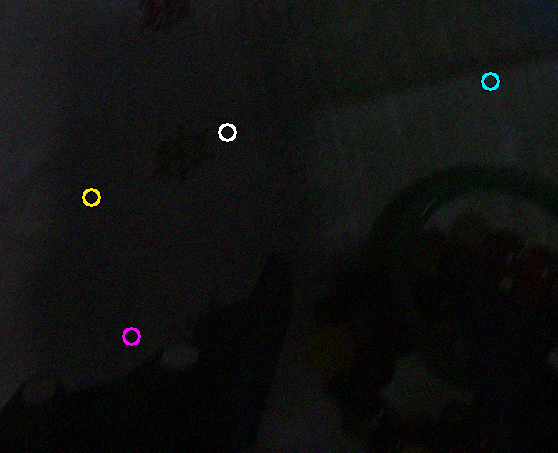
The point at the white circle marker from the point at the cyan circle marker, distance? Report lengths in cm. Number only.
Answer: 9.2
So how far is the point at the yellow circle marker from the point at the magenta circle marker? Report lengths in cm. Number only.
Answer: 4.7
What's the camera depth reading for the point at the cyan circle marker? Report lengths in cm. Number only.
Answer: 15.1
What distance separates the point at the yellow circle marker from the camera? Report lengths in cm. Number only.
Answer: 15.4
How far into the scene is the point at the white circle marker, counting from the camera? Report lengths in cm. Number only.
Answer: 15.5
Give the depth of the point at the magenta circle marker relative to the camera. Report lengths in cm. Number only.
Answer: 14.4
